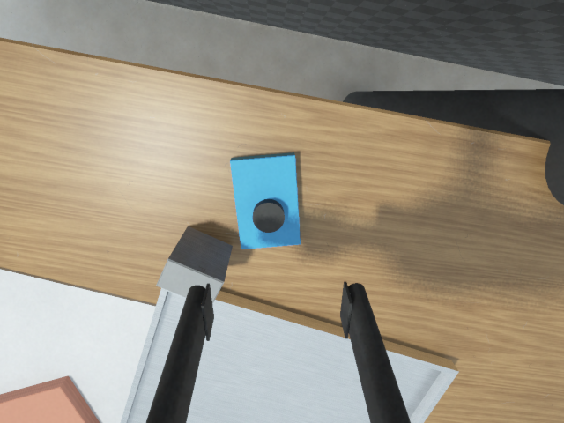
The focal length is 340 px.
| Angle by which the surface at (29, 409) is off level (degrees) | 0 |
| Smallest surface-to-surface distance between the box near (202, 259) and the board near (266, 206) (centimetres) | 0.7 |
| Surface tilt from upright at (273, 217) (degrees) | 90 |
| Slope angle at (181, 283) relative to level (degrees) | 0 |
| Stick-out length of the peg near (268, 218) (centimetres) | 0.9 |
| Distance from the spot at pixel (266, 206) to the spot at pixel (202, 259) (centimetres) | 5.5 |
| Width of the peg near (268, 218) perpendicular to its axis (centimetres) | 2.2 |
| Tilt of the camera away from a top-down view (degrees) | 20 |
